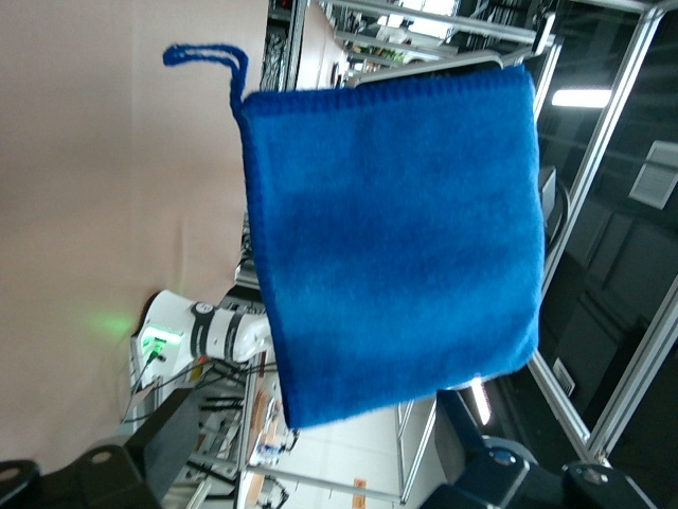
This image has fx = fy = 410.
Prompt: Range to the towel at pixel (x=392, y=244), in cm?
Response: roughly 16.8cm

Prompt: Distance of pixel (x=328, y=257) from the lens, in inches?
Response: roughly 6.4in

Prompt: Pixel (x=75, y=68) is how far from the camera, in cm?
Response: roughly 55.4cm

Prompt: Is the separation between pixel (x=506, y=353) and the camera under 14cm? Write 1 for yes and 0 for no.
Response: 0

